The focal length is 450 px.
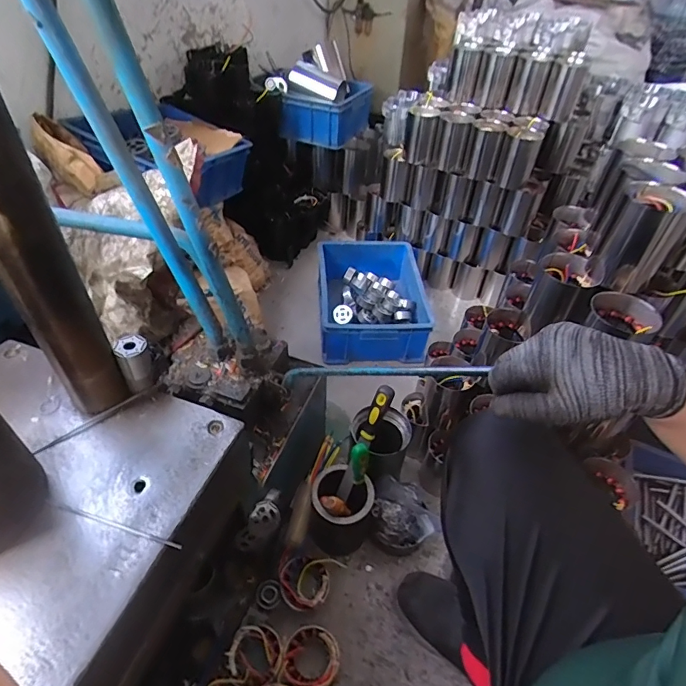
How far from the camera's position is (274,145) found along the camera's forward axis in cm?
156.2

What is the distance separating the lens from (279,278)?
5.054 feet

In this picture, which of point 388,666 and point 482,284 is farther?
point 482,284

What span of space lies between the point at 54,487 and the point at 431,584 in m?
0.642

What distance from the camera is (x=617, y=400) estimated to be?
378 mm

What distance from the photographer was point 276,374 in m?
0.747

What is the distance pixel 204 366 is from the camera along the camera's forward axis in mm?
731

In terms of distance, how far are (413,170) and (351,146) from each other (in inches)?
15.81

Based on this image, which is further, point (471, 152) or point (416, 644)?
point (471, 152)

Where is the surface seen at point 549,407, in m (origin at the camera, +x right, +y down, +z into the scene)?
(0.181, 0.056, 0.395)

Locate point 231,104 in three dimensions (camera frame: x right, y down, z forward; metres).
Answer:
(-0.333, -0.716, 1.347)

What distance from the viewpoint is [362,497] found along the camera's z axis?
804 millimetres

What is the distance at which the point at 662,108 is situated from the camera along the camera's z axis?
4.101 feet

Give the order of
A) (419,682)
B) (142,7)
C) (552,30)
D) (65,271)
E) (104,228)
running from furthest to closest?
(552,30)
(142,7)
(419,682)
(104,228)
(65,271)

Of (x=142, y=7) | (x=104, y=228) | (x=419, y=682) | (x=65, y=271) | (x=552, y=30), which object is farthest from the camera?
(x=552, y=30)

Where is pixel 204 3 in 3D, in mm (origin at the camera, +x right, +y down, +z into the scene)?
(-444, -1092, 1445)

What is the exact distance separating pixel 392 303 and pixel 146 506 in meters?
0.898

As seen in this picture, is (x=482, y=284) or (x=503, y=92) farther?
(x=482, y=284)

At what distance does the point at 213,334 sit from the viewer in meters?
0.703

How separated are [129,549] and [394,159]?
1.240 m

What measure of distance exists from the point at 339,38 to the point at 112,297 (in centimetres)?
225.7

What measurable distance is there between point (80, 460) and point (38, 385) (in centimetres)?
14.1

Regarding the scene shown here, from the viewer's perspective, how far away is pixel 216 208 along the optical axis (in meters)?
1.225
